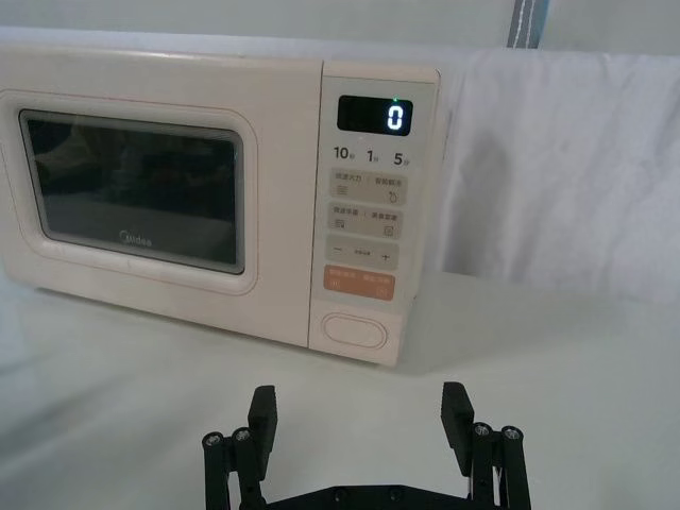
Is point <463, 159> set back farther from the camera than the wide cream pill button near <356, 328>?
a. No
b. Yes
b
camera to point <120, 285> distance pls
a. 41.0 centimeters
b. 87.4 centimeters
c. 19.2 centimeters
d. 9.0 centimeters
a
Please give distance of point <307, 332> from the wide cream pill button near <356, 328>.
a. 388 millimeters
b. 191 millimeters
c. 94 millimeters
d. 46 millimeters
d
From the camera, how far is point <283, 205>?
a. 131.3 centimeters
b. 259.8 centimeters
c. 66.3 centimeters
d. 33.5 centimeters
d
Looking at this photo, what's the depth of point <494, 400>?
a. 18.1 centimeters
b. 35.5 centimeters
b
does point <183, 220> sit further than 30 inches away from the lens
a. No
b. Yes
a
